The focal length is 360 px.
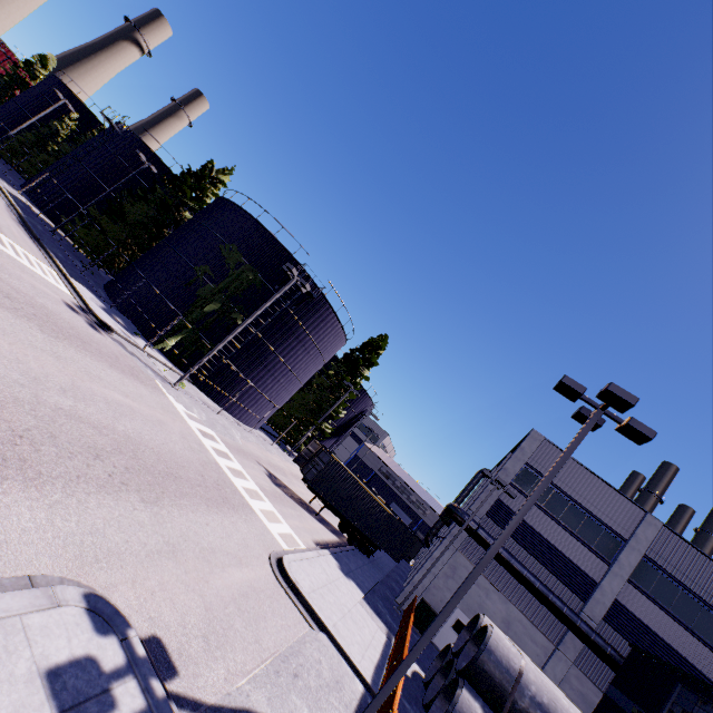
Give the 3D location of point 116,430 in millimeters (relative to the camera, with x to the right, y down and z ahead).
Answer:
(-7439, 2296, 11047)

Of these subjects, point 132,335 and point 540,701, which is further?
point 132,335

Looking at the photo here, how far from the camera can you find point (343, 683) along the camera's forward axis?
963cm

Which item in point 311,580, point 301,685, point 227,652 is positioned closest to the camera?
point 227,652

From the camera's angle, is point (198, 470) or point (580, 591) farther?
point (580, 591)

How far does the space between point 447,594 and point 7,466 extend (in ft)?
79.5

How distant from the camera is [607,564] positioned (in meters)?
22.0

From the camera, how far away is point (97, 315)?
758 inches

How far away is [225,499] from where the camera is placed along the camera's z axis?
45.2 feet

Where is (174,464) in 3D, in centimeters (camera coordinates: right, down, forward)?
(-641, 379, 1255)

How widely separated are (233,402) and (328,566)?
16.0 m

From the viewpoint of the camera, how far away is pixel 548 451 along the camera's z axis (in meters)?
25.4

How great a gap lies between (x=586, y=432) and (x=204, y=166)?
130ft

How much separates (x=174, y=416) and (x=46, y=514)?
11165 mm

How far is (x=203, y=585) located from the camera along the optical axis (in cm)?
834

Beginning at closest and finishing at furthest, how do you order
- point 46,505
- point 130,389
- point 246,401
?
point 46,505 → point 130,389 → point 246,401

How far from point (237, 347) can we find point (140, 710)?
2417 centimetres

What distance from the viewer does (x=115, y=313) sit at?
77.2 ft

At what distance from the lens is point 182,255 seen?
27.6m

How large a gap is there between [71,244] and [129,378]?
2671 cm

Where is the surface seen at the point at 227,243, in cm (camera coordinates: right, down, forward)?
(-999, -878, 2767)

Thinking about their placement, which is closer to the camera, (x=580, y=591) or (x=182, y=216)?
(x=580, y=591)

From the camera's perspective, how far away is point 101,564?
6.44 meters
